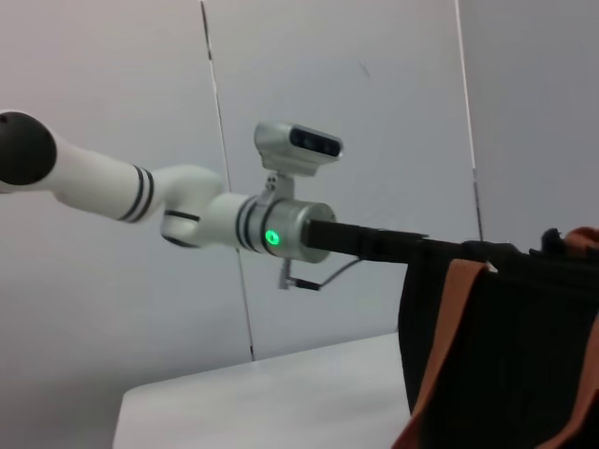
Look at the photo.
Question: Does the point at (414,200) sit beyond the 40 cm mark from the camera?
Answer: Yes.

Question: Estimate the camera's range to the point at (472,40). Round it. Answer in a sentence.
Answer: The point at (472,40) sits about 92 cm away.

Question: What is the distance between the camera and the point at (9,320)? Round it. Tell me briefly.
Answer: 79 cm or so.

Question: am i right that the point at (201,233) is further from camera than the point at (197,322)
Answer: No.

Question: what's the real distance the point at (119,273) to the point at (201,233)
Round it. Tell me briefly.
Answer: 29 cm

